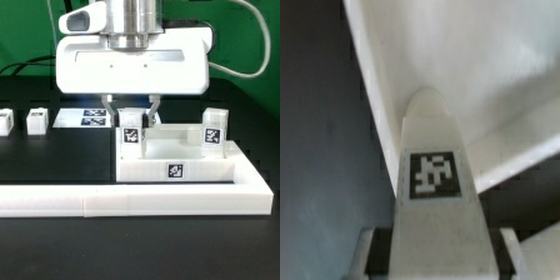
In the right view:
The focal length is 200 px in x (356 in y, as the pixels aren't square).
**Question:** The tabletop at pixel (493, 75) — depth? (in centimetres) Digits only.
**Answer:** 13.9

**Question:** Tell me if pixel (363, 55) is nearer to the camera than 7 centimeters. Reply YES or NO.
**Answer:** NO

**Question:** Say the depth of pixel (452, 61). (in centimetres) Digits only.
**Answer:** 13.5

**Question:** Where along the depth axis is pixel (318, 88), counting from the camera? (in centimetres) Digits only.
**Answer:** 13.5

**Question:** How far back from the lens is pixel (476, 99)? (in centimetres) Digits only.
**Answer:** 14.3

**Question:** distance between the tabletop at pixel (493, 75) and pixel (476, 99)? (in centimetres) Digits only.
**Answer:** 1.4

